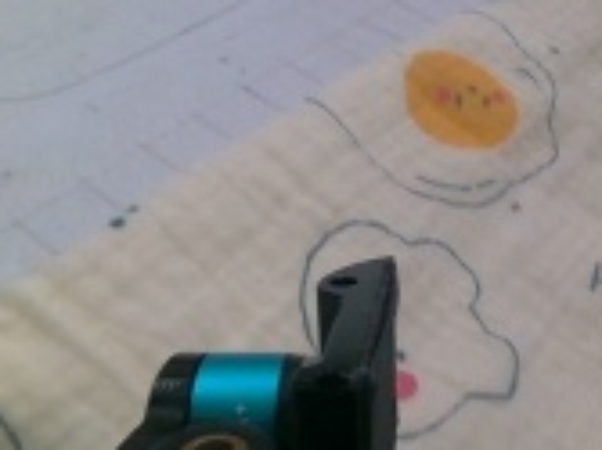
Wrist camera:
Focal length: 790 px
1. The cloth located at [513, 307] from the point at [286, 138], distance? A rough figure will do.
~8 cm
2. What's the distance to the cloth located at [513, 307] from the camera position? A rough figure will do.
~19 cm
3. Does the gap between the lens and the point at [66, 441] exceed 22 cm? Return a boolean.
false
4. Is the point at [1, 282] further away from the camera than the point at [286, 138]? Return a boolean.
false
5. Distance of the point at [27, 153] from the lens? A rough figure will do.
~22 cm
